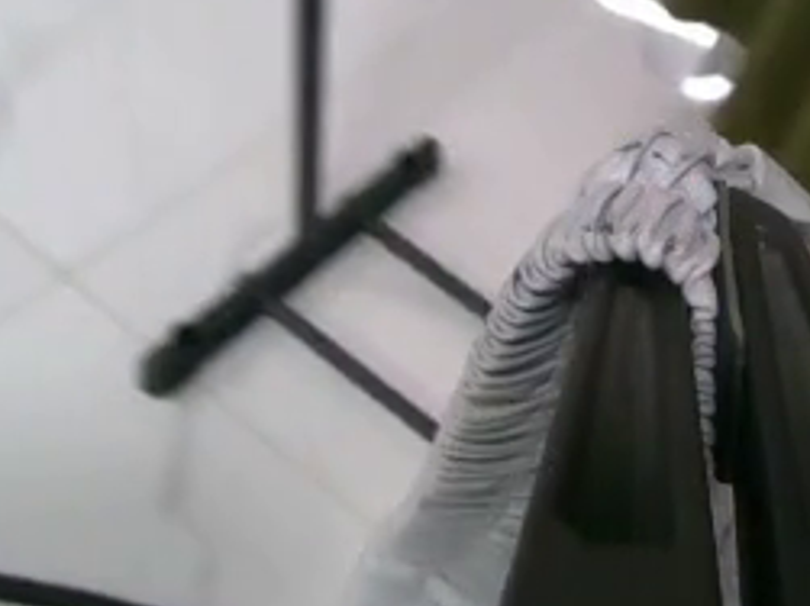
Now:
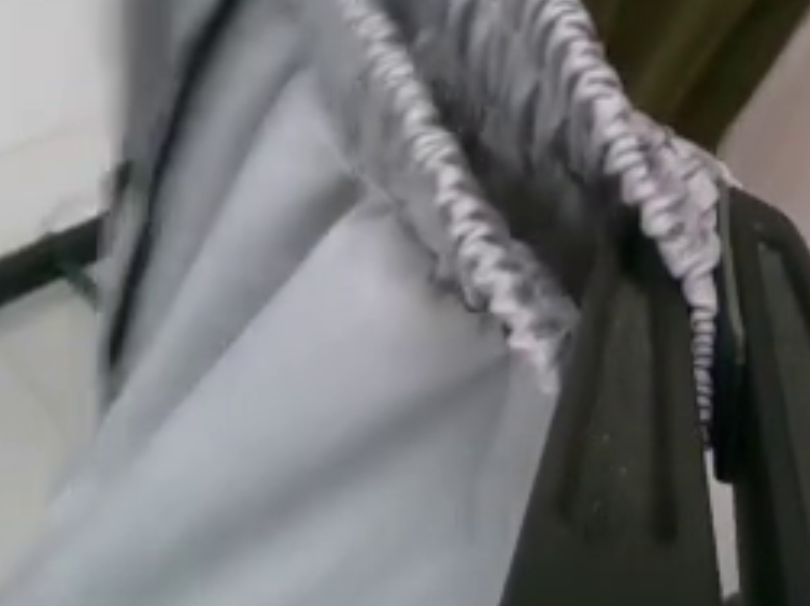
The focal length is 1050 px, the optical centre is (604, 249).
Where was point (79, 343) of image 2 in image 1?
[300, 382]
